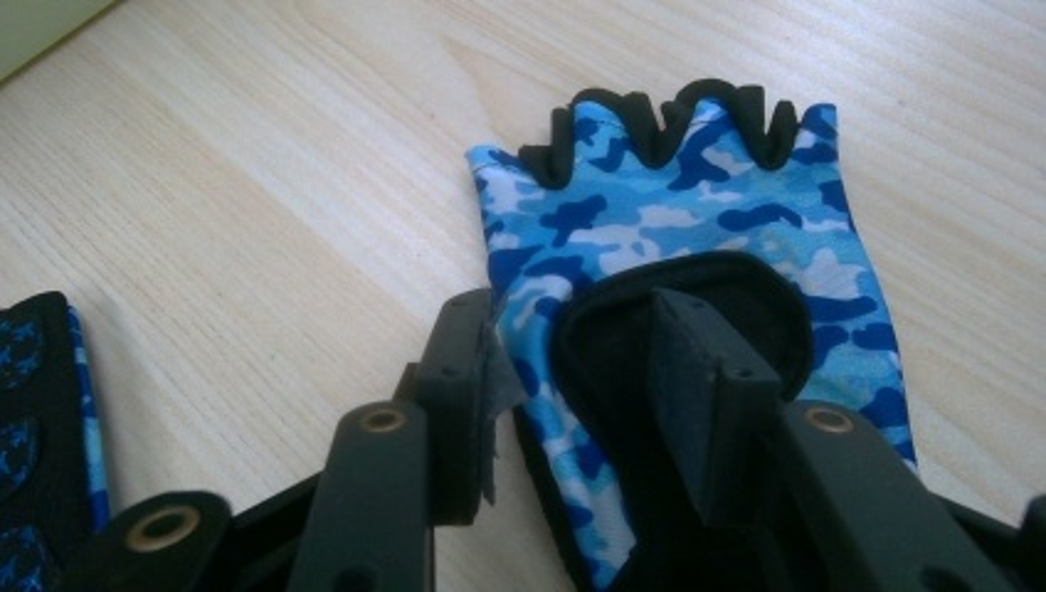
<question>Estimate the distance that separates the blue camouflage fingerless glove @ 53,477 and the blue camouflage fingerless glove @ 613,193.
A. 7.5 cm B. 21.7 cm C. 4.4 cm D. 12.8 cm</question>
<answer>D. 12.8 cm</answer>
